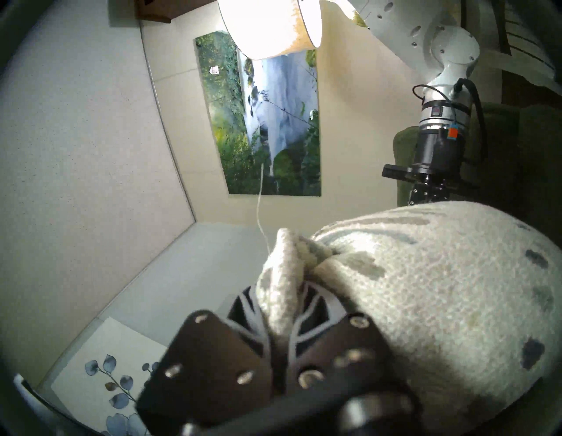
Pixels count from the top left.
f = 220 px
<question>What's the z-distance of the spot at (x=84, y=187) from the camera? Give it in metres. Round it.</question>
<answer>1.15 metres</answer>
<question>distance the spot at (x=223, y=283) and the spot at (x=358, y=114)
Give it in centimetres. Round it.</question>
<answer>139 centimetres</answer>
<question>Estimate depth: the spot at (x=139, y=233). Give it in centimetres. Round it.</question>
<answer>156 centimetres</answer>
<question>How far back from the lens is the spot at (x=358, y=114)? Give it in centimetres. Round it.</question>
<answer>127 centimetres</answer>
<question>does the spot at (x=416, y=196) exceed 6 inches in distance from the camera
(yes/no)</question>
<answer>yes</answer>
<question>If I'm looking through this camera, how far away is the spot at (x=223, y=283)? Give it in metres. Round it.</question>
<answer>1.39 metres</answer>
